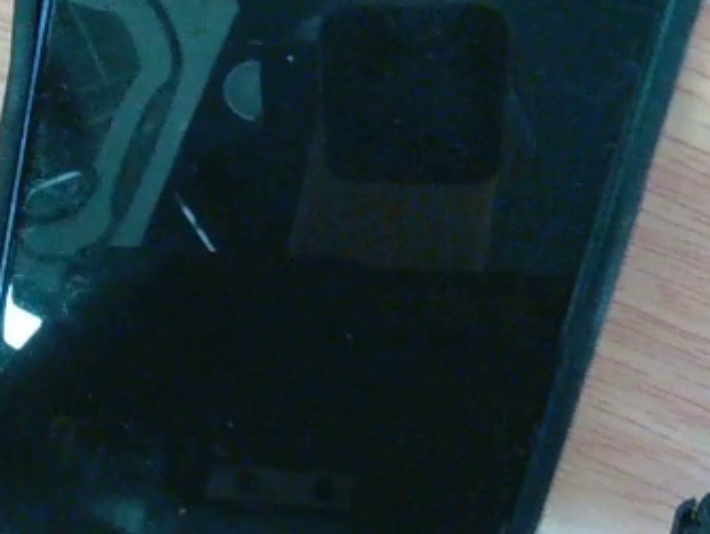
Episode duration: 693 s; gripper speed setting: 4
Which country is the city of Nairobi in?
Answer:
Nairobi is in Kenya.
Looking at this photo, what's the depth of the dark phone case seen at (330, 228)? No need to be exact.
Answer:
around 0.10 m
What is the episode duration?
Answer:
693 s
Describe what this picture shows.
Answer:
A close-up of a large, dark, glossy flat object with faint reflections and pale marks on it, lying on a light wood-grain surface.
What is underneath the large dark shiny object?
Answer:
A light wood-grain surface
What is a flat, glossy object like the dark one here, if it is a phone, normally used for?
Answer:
Calls and messages
